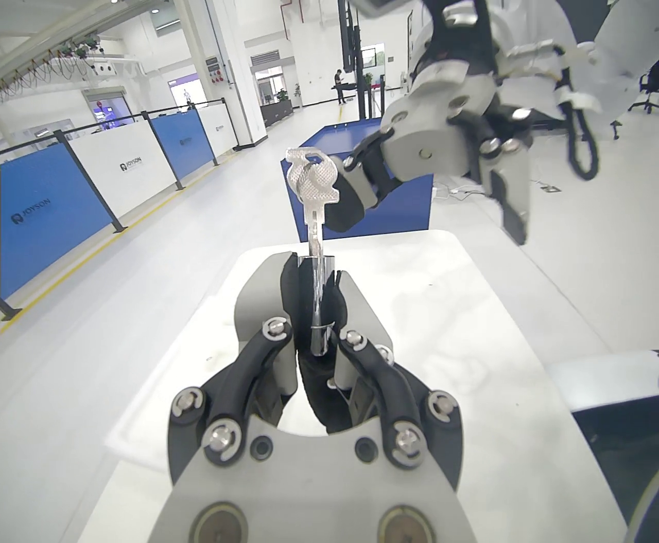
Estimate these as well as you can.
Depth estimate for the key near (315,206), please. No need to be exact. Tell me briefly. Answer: Looks like 116 mm.
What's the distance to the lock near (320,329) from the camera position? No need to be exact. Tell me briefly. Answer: The lock near (320,329) sits about 113 mm away.
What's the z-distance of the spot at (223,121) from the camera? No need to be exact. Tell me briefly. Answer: I'd estimate 5215 mm.
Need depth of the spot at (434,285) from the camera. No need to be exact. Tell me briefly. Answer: About 496 mm.
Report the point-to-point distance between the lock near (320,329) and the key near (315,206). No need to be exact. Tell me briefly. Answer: Best guess: 57 mm.
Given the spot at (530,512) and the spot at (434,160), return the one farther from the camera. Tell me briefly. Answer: The spot at (530,512) is farther.
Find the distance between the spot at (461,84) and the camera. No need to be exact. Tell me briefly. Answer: It's roughly 144 mm from the lens.
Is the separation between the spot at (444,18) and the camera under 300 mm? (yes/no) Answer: Yes.
